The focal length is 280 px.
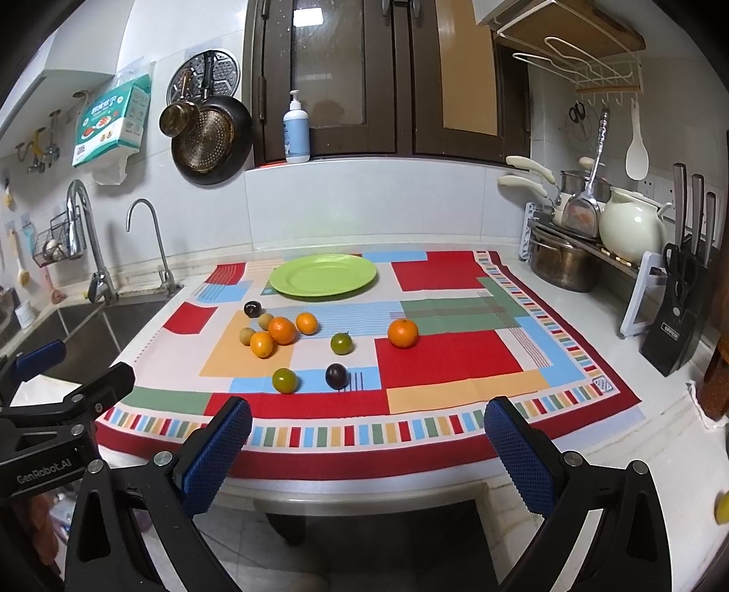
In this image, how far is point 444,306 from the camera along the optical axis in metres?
0.475

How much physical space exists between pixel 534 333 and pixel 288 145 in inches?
25.13

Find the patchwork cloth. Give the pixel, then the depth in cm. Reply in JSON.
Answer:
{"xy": [451, 361], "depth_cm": 34.3}

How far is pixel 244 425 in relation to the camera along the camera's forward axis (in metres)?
0.095

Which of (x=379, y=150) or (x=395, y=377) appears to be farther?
(x=379, y=150)

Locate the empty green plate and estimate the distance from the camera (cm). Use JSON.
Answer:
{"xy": [323, 275], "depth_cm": 60.1}

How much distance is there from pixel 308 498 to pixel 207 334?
326 millimetres

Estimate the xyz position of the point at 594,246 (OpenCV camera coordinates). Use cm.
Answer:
(47.3, -11.2, 43.2)

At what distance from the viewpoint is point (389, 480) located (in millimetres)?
201

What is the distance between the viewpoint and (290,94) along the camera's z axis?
0.523 m

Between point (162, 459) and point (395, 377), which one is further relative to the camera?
point (395, 377)

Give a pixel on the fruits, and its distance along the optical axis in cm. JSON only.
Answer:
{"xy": [281, 330], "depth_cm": 37.1}

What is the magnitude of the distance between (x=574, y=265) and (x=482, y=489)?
543 mm

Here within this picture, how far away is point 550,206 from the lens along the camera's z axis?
0.623 metres

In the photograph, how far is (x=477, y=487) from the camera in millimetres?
188

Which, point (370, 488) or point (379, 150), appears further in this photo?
point (379, 150)

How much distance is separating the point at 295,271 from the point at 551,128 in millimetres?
782

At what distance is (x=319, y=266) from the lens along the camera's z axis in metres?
0.641

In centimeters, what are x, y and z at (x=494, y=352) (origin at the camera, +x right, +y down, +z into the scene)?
(17.9, 7.6, 35.5)

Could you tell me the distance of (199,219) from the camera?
0.626m
